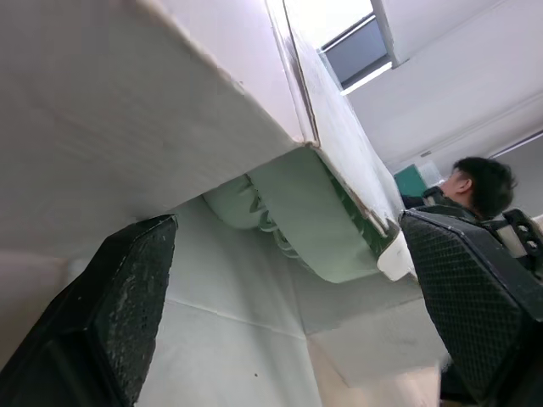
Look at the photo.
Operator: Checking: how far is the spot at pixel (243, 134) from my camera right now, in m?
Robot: approximately 0.061 m
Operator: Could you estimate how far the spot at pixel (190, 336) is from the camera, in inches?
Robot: approximately 4.6 in
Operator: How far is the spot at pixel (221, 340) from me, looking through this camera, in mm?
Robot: approximately 131 mm
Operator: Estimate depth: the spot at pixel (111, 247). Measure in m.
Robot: approximately 0.069 m
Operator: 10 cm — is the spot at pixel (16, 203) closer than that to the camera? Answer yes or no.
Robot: yes
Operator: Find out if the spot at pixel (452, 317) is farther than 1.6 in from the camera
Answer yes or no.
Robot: yes
